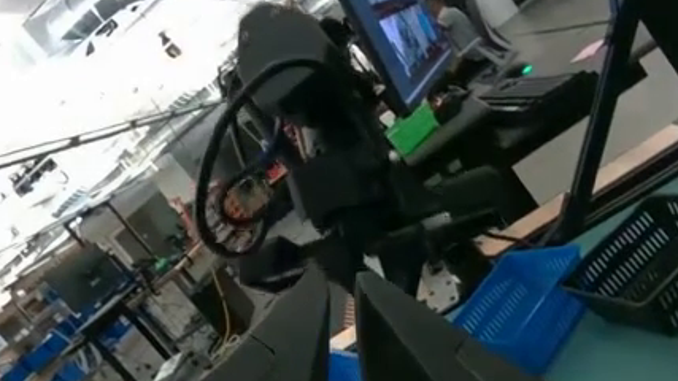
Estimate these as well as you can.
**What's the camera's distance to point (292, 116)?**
33 cm

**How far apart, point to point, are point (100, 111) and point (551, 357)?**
477 cm

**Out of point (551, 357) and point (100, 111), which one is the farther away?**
point (100, 111)

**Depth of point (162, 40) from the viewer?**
470 cm

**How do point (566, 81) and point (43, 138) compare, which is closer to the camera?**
point (566, 81)

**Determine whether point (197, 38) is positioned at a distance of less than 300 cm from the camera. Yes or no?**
no

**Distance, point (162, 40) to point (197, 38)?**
32 cm

